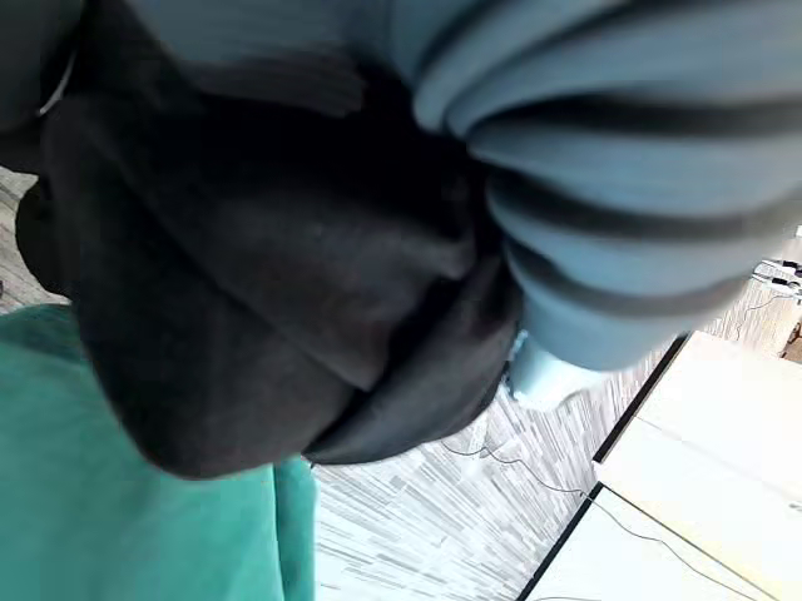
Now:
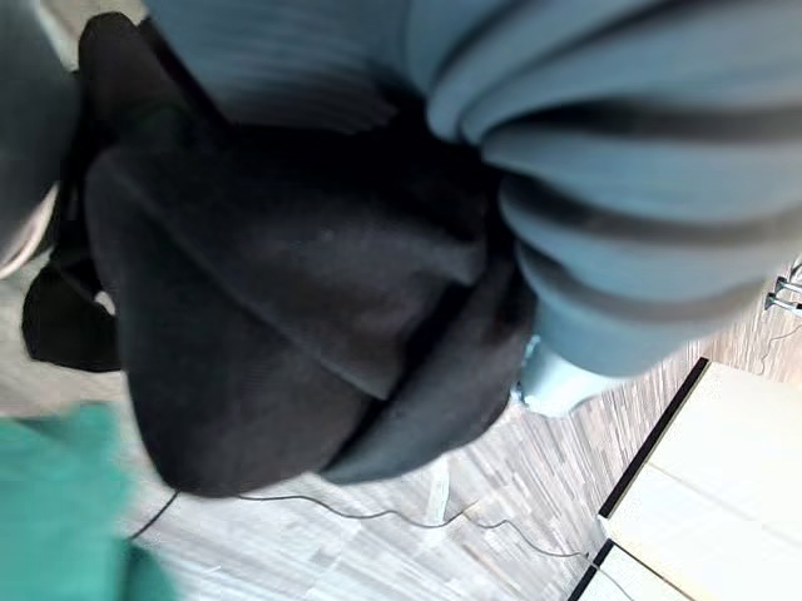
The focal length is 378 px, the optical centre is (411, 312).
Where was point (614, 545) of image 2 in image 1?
[603, 486]
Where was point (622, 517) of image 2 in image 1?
[611, 462]
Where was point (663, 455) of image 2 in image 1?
[649, 410]
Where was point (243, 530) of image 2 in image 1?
hidden
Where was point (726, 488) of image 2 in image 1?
[701, 437]
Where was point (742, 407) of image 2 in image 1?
[719, 369]
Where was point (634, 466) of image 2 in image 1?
[625, 419]
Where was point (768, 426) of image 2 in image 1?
[741, 385]
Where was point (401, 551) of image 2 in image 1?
[448, 480]
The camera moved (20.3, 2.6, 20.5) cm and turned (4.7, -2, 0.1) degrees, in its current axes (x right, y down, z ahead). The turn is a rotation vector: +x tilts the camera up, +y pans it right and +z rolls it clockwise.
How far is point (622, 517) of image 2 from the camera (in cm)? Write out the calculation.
In image 1: (611, 462)
Lens distortion: small
Without the rotation = (611, 462) rotated by (-4.7, 2, -0.1) degrees = (637, 502)
Disparity in x = 637 − 622 = 15 px
Pixels from centre = 637 − 411 = 226 px
Depth = (focal length × move right − pixels from centre × move ahead) / disparity = (378 × 20.3 − 226 × 20.5) / 15 = (7673.4 − 4633) / 15 = 3040.4 / 15 = 202.7 cm
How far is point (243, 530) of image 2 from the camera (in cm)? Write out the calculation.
In image 1: hidden, so can't triangulate
Depth by eye ≈ 77.5 cm
